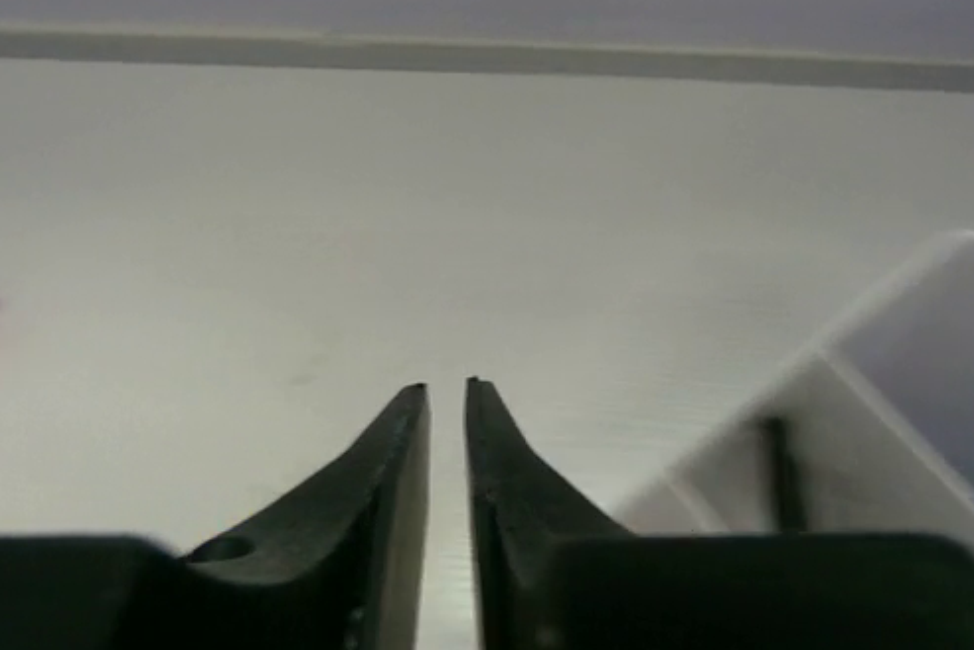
<question>How far left or right of the fingertips is the white organiser tray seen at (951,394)? Use mm.</question>
<answer>right by 148</answer>
<question>How far ahead along the tool axis is the white organiser tray from the TCP? Use mm. Number only.</question>
<answer>45</answer>
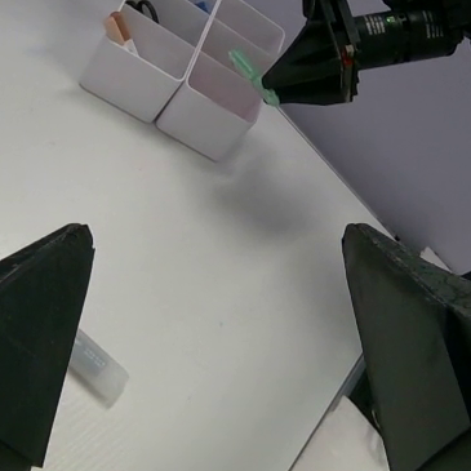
<question>How far left or right of the fingertips is the green marker seen at (245,67)? Use mm.</question>
<answer>right by 18</answer>
<question>How far ahead along the tool axis is the green marker seen at (245,67) from the TCP? Use mm. Number only.</question>
<answer>349</answer>
